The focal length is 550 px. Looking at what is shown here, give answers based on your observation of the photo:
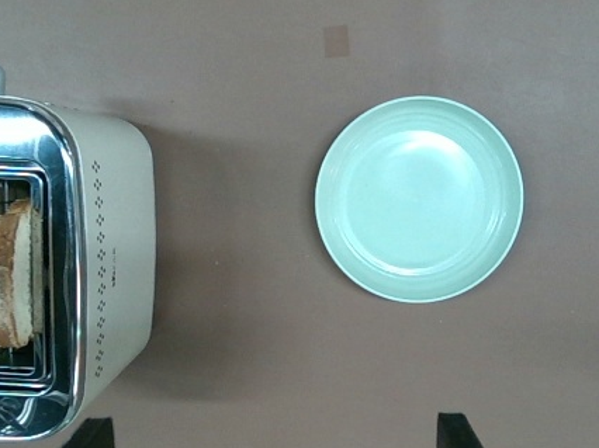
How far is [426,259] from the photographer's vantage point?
0.540 metres

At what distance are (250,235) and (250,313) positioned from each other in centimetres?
8.2

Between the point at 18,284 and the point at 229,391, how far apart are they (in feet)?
0.928

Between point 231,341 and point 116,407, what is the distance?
145 millimetres

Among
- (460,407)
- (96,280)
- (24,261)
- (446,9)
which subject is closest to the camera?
(24,261)

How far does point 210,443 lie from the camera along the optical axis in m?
0.582

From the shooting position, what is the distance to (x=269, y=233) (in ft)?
1.816

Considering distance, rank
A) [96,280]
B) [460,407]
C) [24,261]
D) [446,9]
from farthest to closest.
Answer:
[460,407] → [446,9] → [96,280] → [24,261]

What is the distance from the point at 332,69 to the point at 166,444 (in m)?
0.428

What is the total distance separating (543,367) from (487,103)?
277 millimetres

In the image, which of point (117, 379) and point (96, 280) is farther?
point (117, 379)

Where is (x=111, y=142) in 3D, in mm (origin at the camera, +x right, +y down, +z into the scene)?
(-152, -66, 446)

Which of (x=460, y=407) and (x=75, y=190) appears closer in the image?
(x=75, y=190)

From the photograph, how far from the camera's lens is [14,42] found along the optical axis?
544 millimetres

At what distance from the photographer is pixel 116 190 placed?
1.429 feet

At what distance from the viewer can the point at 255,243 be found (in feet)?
1.822

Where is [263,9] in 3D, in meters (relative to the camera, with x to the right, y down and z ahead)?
(-0.035, -0.209, 0.529)

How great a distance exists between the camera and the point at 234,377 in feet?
1.877

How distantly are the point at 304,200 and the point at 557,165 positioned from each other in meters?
0.254

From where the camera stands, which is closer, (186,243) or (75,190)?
(75,190)

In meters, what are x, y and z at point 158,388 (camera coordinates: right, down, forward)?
(-0.149, 0.173, 0.577)

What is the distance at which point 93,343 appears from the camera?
40.7 centimetres

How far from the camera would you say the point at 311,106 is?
0.538 m
